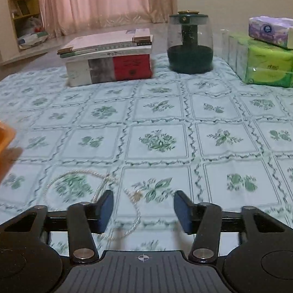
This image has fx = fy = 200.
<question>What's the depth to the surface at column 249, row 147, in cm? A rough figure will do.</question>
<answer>About 26 cm.</answer>
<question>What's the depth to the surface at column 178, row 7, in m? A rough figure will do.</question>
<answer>About 1.06 m.</answer>
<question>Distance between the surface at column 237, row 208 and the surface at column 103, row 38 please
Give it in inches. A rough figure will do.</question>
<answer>About 20 in.</answer>
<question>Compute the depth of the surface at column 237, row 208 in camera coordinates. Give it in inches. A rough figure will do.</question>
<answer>About 7 in.</answer>
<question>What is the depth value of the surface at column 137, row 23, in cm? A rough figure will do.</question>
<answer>About 176 cm.</answer>
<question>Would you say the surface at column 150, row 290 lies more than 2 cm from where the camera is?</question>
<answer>Yes.</answer>
